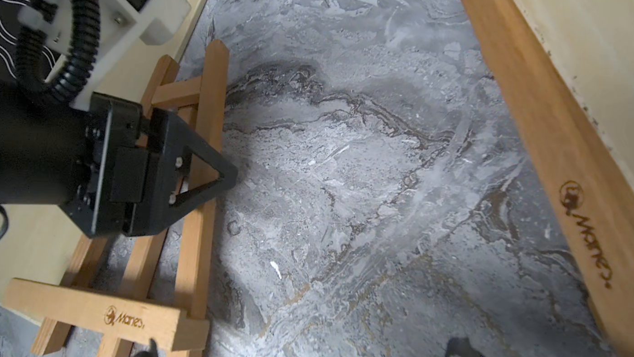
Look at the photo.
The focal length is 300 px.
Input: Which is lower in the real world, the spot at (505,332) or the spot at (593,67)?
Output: The spot at (505,332).
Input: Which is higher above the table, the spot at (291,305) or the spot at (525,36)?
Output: The spot at (525,36).
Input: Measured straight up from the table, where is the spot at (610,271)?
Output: Approx. 4.7 centimetres.
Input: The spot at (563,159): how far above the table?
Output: Approx. 5.2 centimetres.
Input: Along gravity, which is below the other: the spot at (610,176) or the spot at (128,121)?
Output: The spot at (610,176).
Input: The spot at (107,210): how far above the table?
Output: Approx. 9.1 centimetres.
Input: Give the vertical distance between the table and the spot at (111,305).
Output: Approx. 4.4 centimetres.
